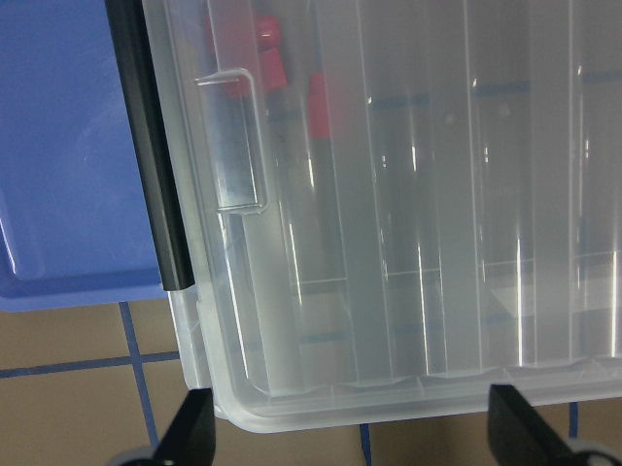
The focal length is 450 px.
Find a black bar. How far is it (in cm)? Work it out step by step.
Location: (126, 15)
Opposite edges: (135, 146), (165, 140)
Span in the image = √((165 − 135)² + (146 − 140)²) = 31 px
True span ≈ 1.7 cm
Depth = focal length × true span ÷ span in the image = 450 × 1.7 ÷ 31 = 24.7 cm
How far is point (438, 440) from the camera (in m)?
0.512
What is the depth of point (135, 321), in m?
0.476
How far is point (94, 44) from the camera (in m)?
0.412
